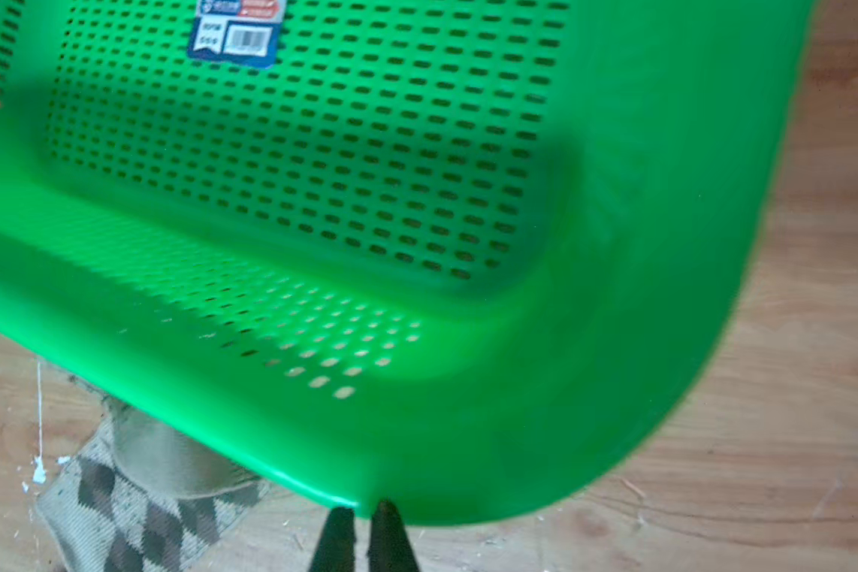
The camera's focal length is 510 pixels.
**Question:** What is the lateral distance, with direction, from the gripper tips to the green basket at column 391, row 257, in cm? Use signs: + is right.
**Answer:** 0.9

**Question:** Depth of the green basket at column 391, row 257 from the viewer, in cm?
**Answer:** 20.2

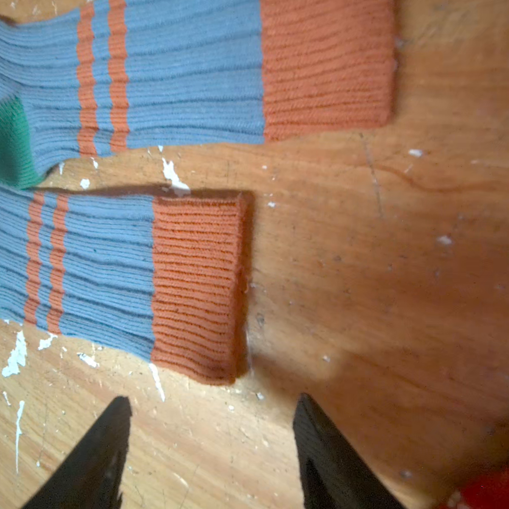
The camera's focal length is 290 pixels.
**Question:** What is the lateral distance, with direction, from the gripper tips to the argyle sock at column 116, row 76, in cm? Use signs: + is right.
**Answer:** -4.4

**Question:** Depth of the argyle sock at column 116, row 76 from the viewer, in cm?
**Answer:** 12.7

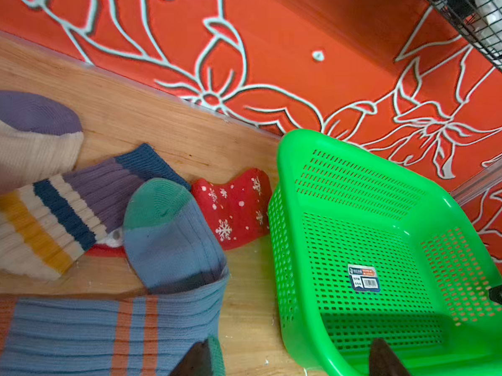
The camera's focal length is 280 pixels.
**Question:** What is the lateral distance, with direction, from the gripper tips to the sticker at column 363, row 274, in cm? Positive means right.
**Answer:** 11.0

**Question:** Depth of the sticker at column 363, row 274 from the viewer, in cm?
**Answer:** 40.0

